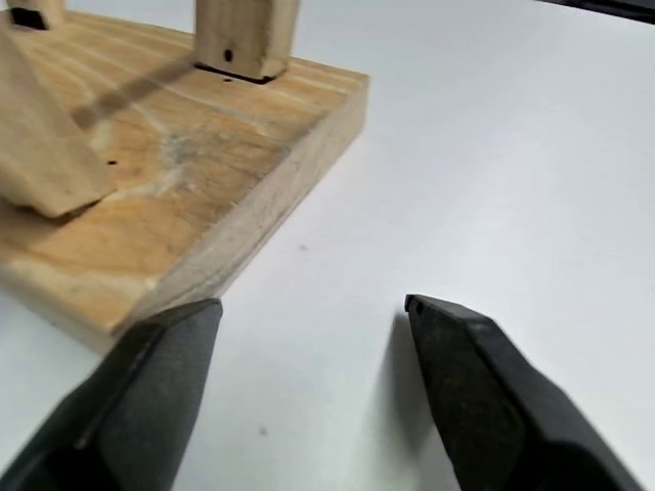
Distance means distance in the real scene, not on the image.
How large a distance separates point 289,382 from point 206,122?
10.8 centimetres

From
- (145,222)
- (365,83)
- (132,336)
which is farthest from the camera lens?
(365,83)

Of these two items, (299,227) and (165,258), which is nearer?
(165,258)

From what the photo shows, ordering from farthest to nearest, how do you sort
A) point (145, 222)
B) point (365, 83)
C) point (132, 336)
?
1. point (365, 83)
2. point (145, 222)
3. point (132, 336)

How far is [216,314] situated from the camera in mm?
94

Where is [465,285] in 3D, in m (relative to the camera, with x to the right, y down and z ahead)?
(0.051, 0.006, 0.111)

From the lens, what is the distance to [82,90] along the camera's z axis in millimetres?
141

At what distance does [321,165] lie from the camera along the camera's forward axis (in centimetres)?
14.3

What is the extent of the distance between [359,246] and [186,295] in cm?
6.5

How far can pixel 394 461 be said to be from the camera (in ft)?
0.267

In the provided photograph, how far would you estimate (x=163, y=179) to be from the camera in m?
0.107

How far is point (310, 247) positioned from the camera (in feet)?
0.402

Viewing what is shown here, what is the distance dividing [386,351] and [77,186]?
107mm

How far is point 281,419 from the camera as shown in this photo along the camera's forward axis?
0.087 metres

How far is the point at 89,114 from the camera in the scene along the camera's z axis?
127mm

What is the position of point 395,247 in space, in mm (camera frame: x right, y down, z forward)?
(28, -9, 122)

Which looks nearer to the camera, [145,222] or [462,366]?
[462,366]

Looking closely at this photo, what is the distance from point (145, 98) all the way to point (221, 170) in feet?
0.216

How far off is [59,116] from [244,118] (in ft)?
0.210

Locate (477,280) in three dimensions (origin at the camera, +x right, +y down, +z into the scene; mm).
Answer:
(56, 4, 112)

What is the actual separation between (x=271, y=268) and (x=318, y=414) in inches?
2.12

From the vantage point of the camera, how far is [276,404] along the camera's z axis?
0.294 feet

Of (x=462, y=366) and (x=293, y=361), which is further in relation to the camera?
(x=293, y=361)
